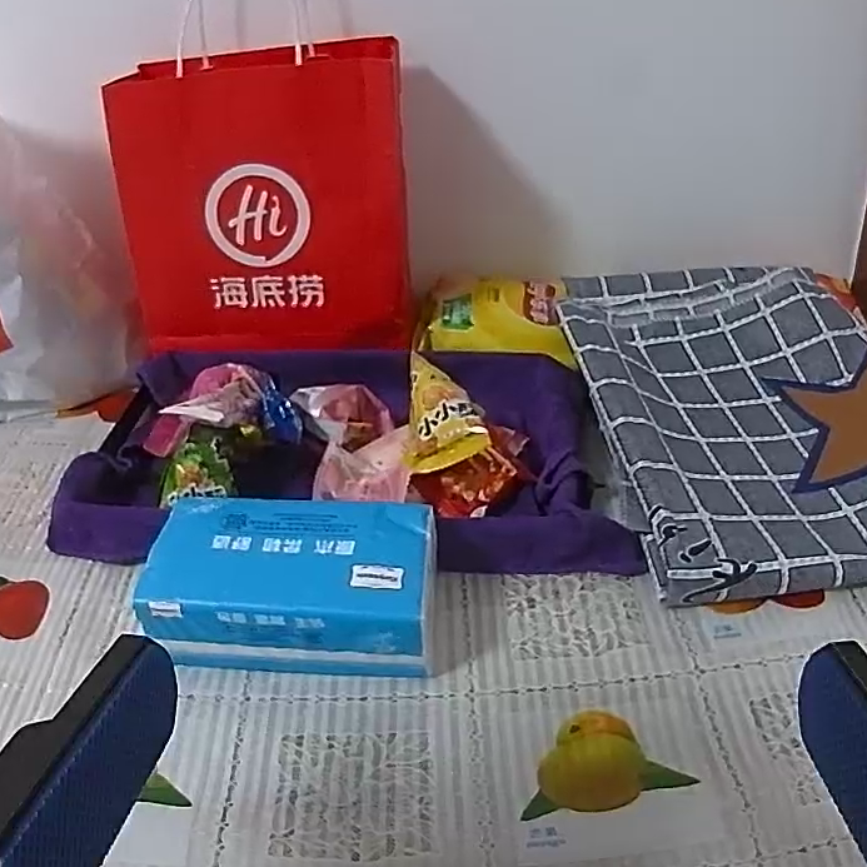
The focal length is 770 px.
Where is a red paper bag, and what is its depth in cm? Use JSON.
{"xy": [260, 165], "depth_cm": 53.6}
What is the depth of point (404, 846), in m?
0.310
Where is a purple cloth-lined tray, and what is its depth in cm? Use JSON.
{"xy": [546, 527], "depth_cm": 45.4}
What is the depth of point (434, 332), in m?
0.641
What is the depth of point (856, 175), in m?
0.682
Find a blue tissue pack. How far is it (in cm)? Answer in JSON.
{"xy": [247, 583], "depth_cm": 37.7}
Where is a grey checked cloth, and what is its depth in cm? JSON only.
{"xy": [684, 358], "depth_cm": 62.2}
